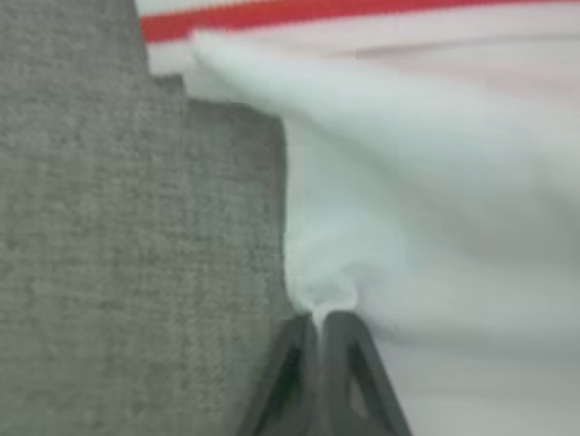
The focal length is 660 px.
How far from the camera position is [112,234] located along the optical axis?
0.301 ft

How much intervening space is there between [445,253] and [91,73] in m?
0.057

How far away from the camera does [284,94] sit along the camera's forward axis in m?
0.095

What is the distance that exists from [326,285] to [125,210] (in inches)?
1.17

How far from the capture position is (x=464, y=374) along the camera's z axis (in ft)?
0.311

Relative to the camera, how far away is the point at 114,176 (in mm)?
94

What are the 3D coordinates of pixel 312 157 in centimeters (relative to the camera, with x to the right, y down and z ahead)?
(0.3, -0.8, 9.7)

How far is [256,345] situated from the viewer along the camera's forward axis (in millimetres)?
90

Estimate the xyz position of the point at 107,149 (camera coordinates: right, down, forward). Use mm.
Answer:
(-25, -9, 95)

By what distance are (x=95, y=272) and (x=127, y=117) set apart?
0.90 inches

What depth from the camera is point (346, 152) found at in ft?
0.314

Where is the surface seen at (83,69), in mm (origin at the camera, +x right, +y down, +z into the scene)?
(-29, -21, 99)

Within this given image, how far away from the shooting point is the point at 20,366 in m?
0.085

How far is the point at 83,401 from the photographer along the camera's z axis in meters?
0.085

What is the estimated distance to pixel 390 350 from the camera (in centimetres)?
9.4

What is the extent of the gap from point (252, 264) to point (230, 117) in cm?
2.2
